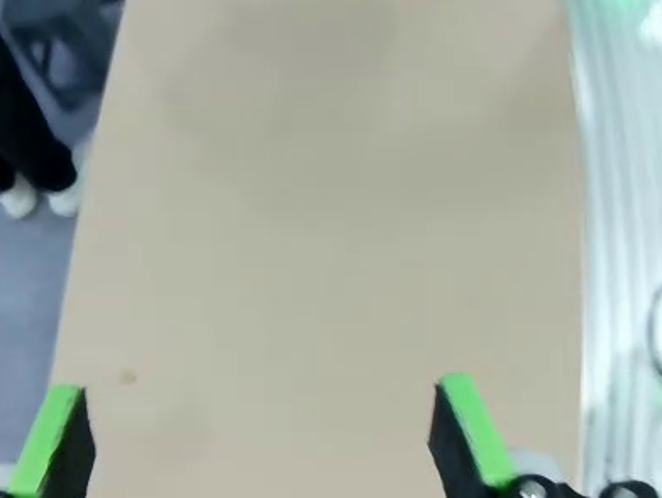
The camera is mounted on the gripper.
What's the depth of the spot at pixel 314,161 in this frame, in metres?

about 0.699 metres

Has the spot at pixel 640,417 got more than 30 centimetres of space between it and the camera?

yes

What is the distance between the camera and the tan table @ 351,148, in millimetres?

about 699 millimetres

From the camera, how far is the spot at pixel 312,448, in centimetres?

about 62.0 centimetres

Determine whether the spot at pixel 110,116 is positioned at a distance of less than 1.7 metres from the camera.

yes

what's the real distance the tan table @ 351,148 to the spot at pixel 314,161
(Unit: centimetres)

about 4.6 centimetres

